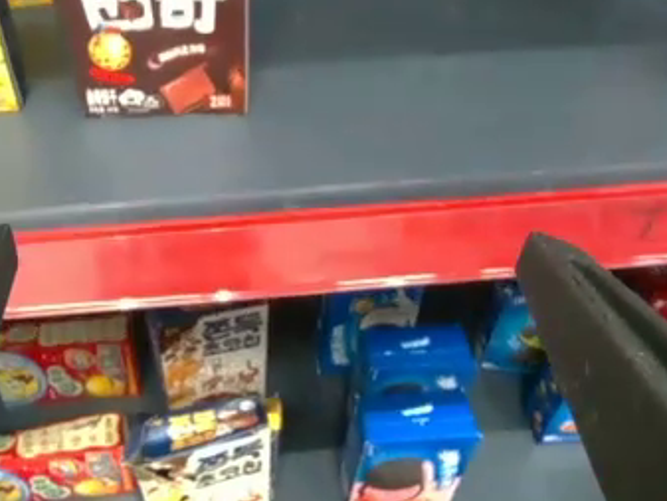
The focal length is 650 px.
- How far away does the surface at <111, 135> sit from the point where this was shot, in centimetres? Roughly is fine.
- 32 centimetres
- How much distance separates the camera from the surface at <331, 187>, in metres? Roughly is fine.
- 0.31 metres
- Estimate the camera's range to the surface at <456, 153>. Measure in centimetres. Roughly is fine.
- 34 centimetres
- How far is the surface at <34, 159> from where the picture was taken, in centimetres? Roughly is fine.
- 30 centimetres
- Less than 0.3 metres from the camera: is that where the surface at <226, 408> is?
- no
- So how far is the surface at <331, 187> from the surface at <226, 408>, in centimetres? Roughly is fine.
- 26 centimetres
